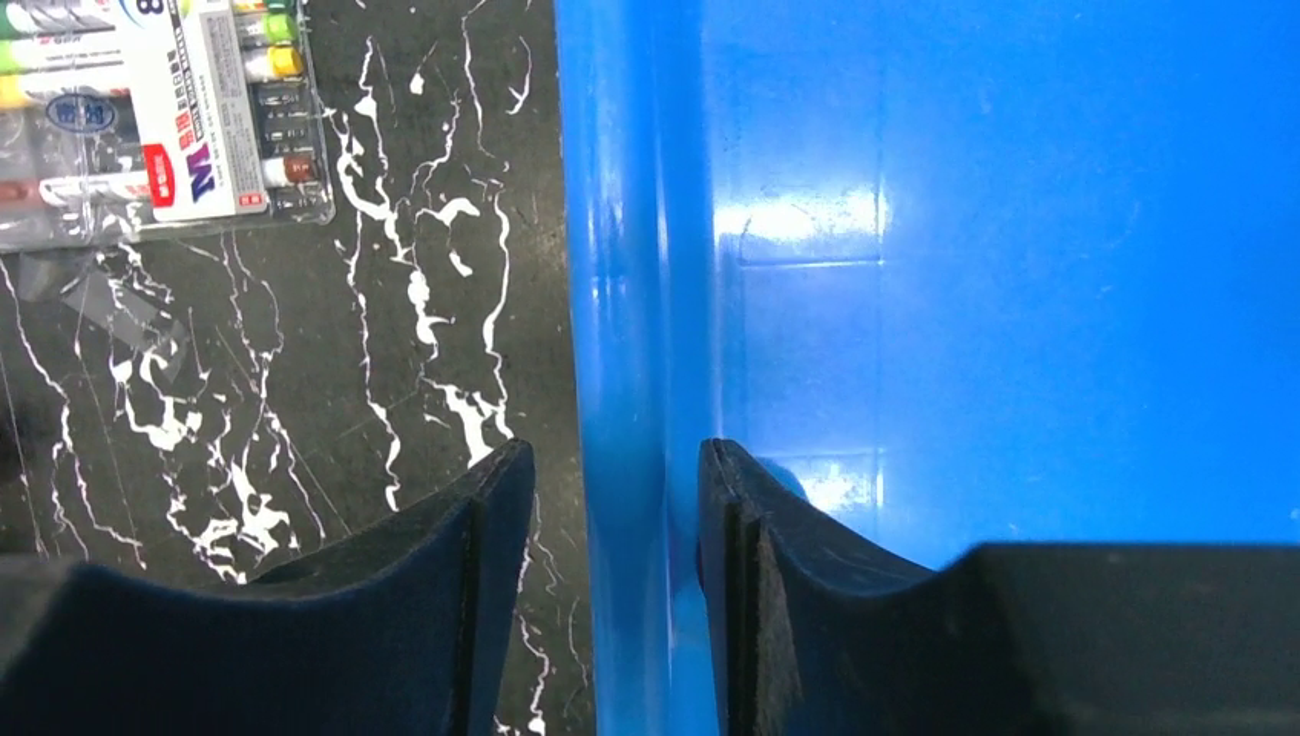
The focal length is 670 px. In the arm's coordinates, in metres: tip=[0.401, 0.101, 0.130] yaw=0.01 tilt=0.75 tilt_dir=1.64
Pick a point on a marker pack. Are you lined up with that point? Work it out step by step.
Marker pack: pixel (154, 108)
Going straight down, the gripper lands at: (616, 444)
Error right in the picture ≈ -0.174 m
Error up in the picture ≈ 0.102 m
Picture right, in the arm's axes = (cos(yaw), sin(yaw)) = (cos(0.01), sin(0.01)) = (1.000, 0.010)
Picture up, in the arm's axes = (-sin(yaw), cos(yaw)) = (-0.010, 1.000)
Move = error right * picture right + error up * picture up = -0.174 * (1.000, 0.010) + 0.102 * (-0.010, 1.000) = (-0.175, 0.100) m
Target = tip + move = (0.401, 0.101) + (-0.175, 0.100) = (0.226, 0.201) m
Distance to move = sqrt((-0.175)^2 + 0.100^2) = 0.202 m
Lined up (within 0.02 m)? 0.202 >= 0.02, so no
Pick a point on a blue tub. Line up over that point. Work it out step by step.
Blue tub: pixel (997, 307)
Going straight down, the gripper lands at: (616, 444)
Error right in the picture ≈ 0.133 m
Error up in the picture ≈ 0.029 m
Picture right, in the arm's axes = (cos(yaw), sin(yaw)) = (cos(0.01), sin(0.01)) = (1.000, 0.010)
Picture up, in the arm's axes = (-sin(yaw), cos(yaw)) = (-0.010, 1.000)
Move = error right * picture right + error up * picture up = 0.133 * (1.000, 0.010) + 0.029 * (-0.010, 1.000) = (0.133, 0.030) m
Target = tip + move = (0.401, 0.101) + (0.133, 0.030) = (0.534, 0.131) m
Distance to move = sqrt(0.133^2 + 0.030^2) = 0.136 m
Lined up already (within 0.02 m)? 0.136 >= 0.02, so no
